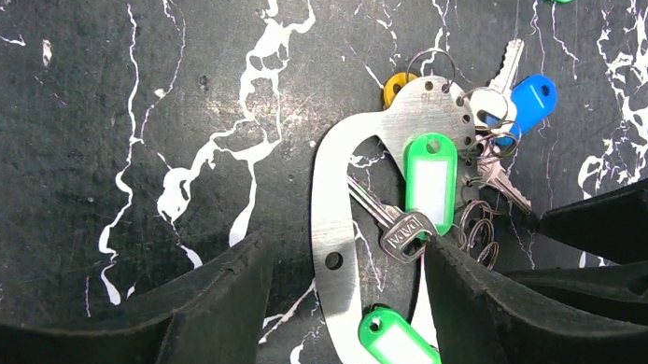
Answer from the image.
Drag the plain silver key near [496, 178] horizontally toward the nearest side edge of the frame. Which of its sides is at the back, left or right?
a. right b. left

b.

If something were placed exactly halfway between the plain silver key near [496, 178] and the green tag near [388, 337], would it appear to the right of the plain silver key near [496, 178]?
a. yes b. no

b.

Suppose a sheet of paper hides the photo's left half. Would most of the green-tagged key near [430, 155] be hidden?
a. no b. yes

a.

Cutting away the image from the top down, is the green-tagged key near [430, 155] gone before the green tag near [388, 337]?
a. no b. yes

b.

